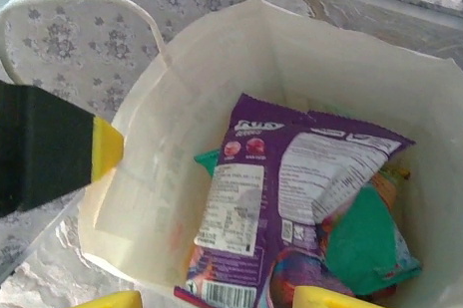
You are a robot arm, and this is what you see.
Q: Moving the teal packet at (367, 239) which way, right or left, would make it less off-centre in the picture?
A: left
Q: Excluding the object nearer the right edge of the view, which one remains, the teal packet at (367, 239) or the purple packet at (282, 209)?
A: the purple packet
